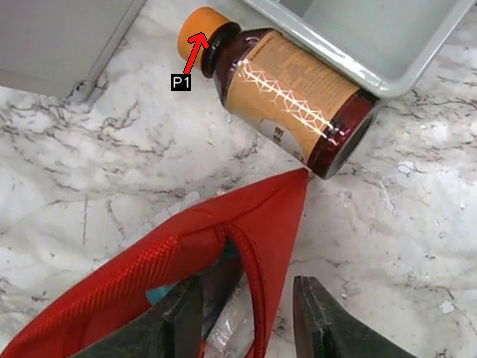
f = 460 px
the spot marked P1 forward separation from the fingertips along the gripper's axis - 13 cm
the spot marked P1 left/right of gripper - left
